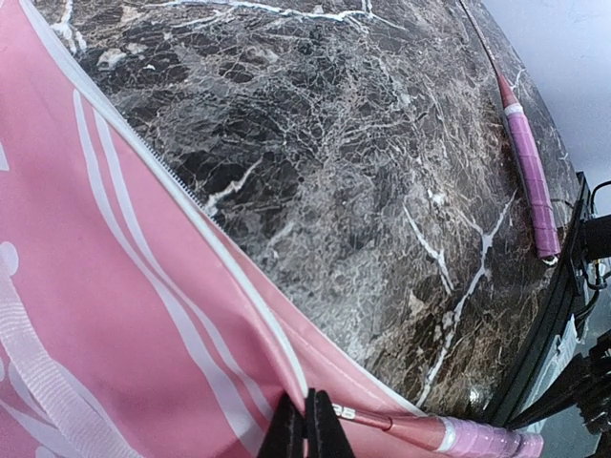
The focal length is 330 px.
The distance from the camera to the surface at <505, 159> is 289 mm.
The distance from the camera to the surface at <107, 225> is 121 mm.
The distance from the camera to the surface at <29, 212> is 105 mm.
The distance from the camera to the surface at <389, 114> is 214 mm.
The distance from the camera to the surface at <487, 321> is 222 mm.
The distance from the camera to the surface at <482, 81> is 309 mm.
